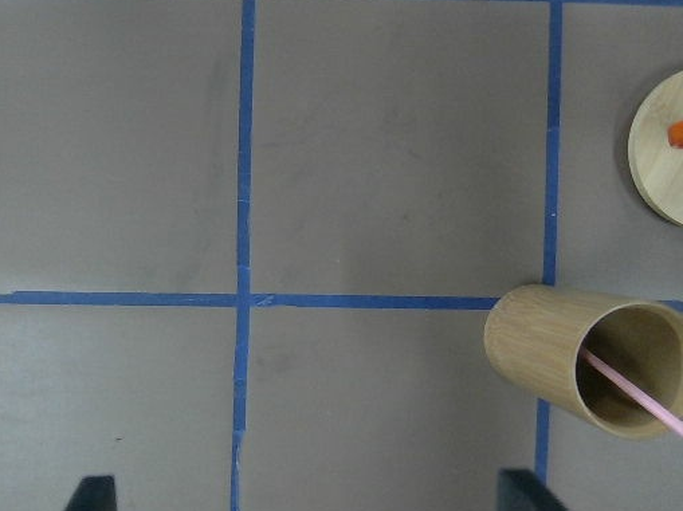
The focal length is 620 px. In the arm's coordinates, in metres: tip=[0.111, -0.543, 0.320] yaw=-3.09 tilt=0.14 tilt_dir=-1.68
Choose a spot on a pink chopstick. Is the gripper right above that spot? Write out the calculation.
Pink chopstick: at (597, 364)
Going straight down, the gripper lands at: (265, 347)
Offset right in the image ~ 0.213 m
Offset up in the image ~ -0.008 m
Image right, in the arm's axes = (cos(yaw), sin(yaw)) = (cos(-3.09), sin(-3.09)) = (-0.999, -0.052)
Image up, in the arm's axes = (-sin(yaw), cos(yaw)) = (0.052, -0.999)
Move = offset right * image right + offset up * image up = 0.213 * (-0.999, -0.052) + (-0.008) * (0.052, -0.999) = (-0.213, -0.003) m
New position = tip + move = (0.111, -0.543) + (-0.213, -0.003) = (-0.102, -0.546) m
Distance to move = sqrt((-0.213)**2 + (-0.003)**2) = 0.213 m
Lined up (within 0.02 m)? 0.213 >= 0.02, so no
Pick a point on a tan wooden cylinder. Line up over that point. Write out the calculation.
Tan wooden cylinder: at (538, 326)
Going straight down, the gripper lands at: (265, 347)
Offset right in the image ~ 0.175 m
Offset up in the image ~ 0.017 m
Image right, in the arm's axes = (cos(yaw), sin(yaw)) = (cos(-3.09), sin(-3.09)) = (-0.999, -0.052)
Image up, in the arm's axes = (-sin(yaw), cos(yaw)) = (0.052, -0.999)
Move = offset right * image right + offset up * image up = 0.175 * (-0.999, -0.052) + 0.017 * (0.052, -0.999) = (-0.174, -0.026) m
New position = tip + move = (0.111, -0.543) + (-0.174, -0.026) = (-0.063, -0.569) m
Distance to move = sqrt((-0.174)**2 + (-0.026)**2) = 0.176 m
Already lined up (within 0.02 m)? 0.176 >= 0.02, so no
